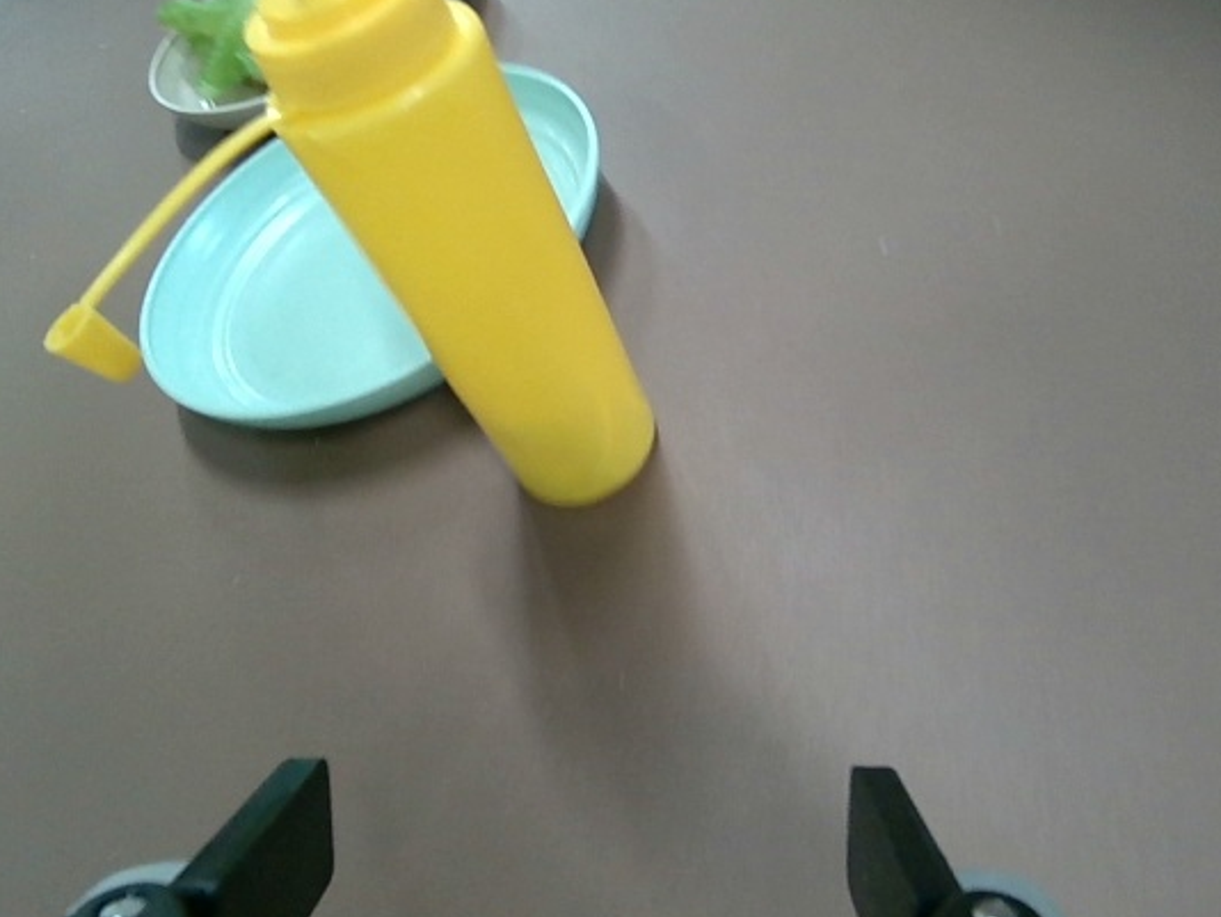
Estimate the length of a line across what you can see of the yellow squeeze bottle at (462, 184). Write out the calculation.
Physical span ≈ 4.3 cm
Opposite edges: (365, 251), (529, 139)
Span in pixels = √((529 − 365)² + (251 − 139)²) = 199 px
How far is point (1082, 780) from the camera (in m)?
0.190
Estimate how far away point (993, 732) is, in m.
0.201
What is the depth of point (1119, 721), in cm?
19.4
